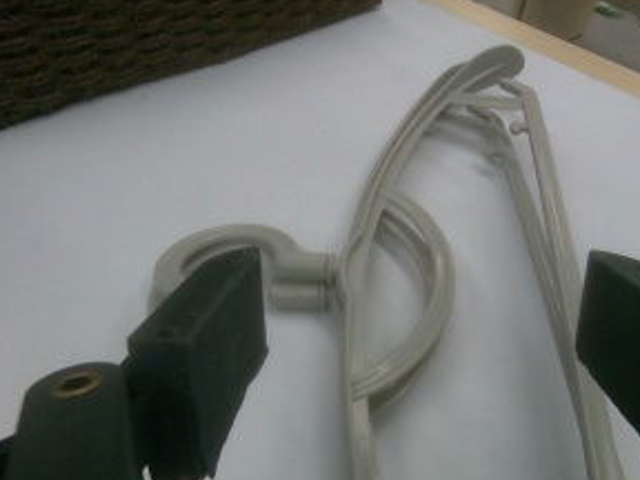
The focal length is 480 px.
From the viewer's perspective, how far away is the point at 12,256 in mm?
254

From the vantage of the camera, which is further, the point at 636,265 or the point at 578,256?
the point at 578,256

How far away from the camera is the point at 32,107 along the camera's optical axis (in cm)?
32.7

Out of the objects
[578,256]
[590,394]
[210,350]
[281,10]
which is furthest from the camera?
[281,10]

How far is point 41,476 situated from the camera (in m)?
0.05

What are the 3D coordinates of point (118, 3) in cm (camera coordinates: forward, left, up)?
(32.4, 12.6, 15.1)

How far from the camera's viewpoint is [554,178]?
10.06 inches

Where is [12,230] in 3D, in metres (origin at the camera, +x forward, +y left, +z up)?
(0.267, 0.156, 0.005)

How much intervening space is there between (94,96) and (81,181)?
0.282 feet

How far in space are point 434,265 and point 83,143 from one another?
0.23 metres

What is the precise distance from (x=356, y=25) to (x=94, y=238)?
306mm

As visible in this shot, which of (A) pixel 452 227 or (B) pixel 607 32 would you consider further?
(B) pixel 607 32

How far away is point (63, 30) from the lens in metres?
0.31

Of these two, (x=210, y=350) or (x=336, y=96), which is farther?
(x=336, y=96)

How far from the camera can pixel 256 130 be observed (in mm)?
329

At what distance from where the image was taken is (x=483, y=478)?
0.17m

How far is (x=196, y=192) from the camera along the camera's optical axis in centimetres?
28.7

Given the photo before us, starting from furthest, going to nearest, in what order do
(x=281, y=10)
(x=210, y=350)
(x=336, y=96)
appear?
(x=281, y=10) → (x=336, y=96) → (x=210, y=350)

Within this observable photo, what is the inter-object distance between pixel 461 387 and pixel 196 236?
147mm

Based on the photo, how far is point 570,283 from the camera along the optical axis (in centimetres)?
21.5

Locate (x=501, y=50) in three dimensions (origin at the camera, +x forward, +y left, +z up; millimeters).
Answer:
(328, -128, 134)

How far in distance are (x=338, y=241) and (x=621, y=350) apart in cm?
18.5

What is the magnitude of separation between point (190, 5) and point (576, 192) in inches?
11.48
